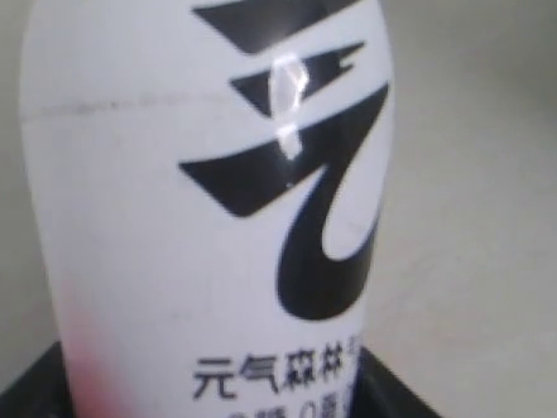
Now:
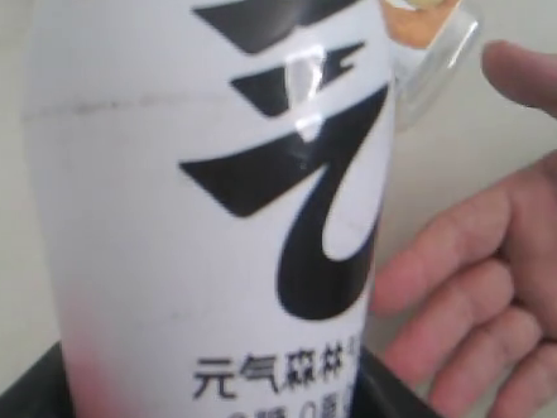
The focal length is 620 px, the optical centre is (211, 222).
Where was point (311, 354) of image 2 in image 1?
moved
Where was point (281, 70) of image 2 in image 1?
moved
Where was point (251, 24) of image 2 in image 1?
moved
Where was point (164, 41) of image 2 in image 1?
moved
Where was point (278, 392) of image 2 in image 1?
moved
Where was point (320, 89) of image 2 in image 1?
moved
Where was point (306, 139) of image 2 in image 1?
moved
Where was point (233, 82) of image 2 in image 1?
moved
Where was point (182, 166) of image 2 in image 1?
moved
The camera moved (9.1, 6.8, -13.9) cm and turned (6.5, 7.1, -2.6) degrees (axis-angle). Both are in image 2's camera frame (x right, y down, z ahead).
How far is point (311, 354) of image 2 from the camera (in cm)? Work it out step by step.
In image 1: it moved, so can't triangulate
Depth ≈ 9.1 cm
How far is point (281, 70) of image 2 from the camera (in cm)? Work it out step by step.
In image 1: it moved, so can't triangulate
Depth ≈ 8.5 cm
